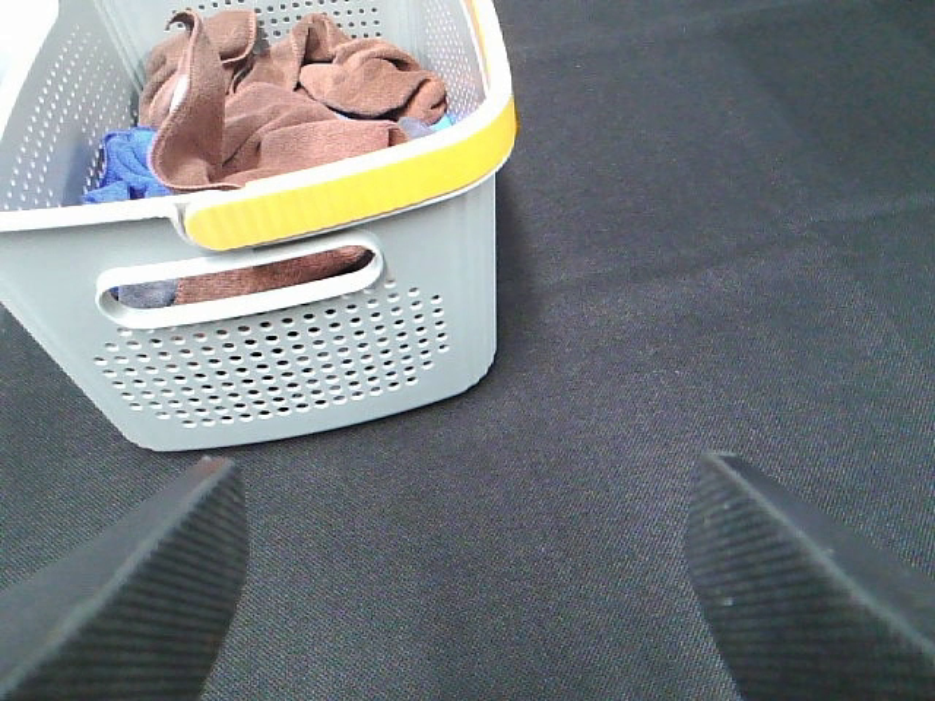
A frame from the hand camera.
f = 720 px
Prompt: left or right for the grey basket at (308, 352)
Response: left

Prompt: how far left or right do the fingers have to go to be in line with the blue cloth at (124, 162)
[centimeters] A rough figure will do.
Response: left by 22 centimeters

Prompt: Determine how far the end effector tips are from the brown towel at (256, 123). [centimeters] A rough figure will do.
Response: about 42 centimeters

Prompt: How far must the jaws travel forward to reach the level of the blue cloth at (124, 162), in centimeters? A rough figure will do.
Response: about 39 centimeters

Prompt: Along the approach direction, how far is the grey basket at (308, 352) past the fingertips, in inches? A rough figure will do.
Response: about 9 inches

